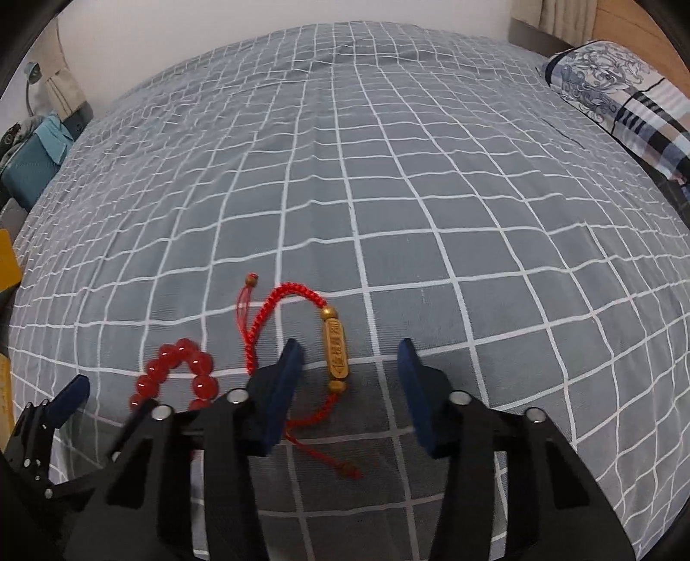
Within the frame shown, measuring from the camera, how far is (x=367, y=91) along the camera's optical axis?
1.102ft

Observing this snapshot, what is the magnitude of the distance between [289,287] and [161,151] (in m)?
0.372

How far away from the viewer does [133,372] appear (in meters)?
0.116

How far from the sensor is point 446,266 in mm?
145

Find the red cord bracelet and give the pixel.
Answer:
(275,303)

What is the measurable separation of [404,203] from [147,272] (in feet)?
0.646

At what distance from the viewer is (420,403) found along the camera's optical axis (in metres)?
0.078

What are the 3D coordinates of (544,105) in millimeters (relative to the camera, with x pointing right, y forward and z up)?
(392, 346, 359)

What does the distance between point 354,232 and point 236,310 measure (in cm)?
8.3

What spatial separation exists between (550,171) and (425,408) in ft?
0.885

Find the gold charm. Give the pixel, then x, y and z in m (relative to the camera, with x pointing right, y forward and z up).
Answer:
[334,354], at (-0.008, 0.118, -0.033)

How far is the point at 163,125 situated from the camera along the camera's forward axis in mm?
368

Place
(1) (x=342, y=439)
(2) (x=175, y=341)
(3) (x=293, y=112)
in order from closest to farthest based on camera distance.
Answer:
(1) (x=342, y=439) < (2) (x=175, y=341) < (3) (x=293, y=112)

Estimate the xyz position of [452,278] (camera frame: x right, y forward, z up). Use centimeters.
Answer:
(5.5, 14.0, 0.2)

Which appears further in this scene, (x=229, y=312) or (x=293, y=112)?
(x=293, y=112)

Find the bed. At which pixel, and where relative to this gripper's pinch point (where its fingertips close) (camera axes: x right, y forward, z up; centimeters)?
(388, 173), offset (2.8, 7.5, 12.5)

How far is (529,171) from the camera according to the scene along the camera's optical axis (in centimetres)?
20.0

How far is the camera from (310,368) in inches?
4.66

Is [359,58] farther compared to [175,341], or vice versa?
[359,58]

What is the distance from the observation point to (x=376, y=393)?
0.112 m
